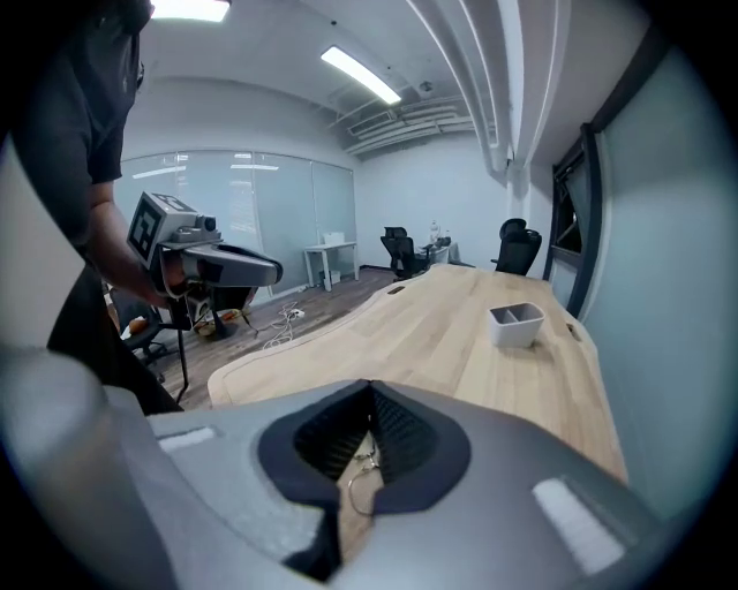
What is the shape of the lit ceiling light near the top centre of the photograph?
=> A long, narrow rectangle
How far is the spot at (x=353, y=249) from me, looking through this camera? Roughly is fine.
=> 3.5 meters
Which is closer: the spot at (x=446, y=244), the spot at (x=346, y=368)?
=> the spot at (x=346, y=368)
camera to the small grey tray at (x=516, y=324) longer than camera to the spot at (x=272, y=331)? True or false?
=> false
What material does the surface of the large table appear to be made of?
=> Light-coloured wood
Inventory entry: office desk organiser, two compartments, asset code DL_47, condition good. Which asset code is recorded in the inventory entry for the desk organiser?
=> DL_47
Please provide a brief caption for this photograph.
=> Wrist-camera view of an office with a person holding a device
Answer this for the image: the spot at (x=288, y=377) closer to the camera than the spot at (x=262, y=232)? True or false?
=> true
